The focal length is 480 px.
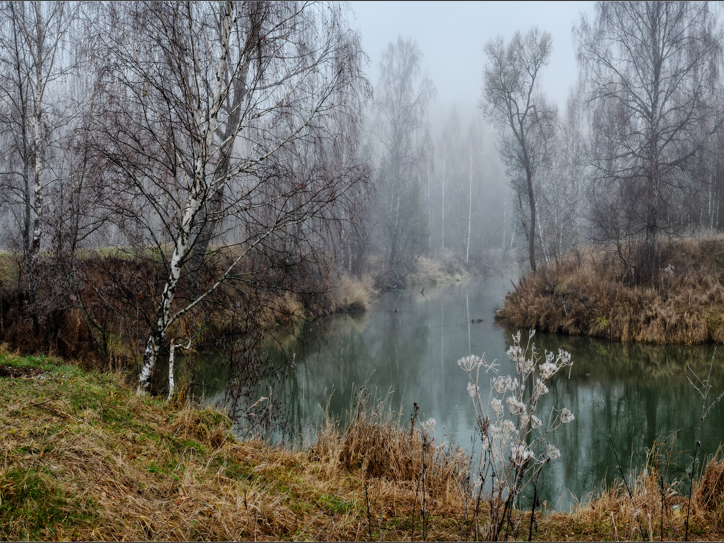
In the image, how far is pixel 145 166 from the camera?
493cm

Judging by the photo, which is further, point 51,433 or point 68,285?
point 68,285

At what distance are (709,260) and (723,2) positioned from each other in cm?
799

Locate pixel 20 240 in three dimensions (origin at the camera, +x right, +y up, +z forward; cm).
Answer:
(-626, 56, 897)

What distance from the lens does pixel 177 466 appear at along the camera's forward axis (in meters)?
3.64

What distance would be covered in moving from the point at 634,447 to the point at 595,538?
376cm

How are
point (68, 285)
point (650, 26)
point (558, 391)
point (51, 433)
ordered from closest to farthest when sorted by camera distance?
point (51, 433), point (68, 285), point (558, 391), point (650, 26)

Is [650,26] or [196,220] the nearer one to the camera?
[196,220]

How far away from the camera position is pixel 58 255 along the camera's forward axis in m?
6.88

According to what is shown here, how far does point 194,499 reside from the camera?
10.4 feet

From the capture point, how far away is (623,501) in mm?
3814

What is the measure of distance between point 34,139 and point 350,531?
9.38 meters

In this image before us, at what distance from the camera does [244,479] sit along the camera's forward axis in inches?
154

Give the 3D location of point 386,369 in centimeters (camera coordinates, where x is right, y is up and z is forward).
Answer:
(53, -216, 1058)

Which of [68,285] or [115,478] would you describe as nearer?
[115,478]

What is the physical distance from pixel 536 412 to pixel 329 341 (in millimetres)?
6808

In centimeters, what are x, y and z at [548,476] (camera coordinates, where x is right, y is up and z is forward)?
(215, -236, 548)

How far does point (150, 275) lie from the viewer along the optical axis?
10.2 metres

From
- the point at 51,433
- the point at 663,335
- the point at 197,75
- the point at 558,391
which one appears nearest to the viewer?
the point at 51,433

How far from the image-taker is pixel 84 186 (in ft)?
16.4

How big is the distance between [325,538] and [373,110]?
1104 inches

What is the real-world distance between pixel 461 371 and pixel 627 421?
3563mm

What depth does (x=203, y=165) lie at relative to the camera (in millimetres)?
4793
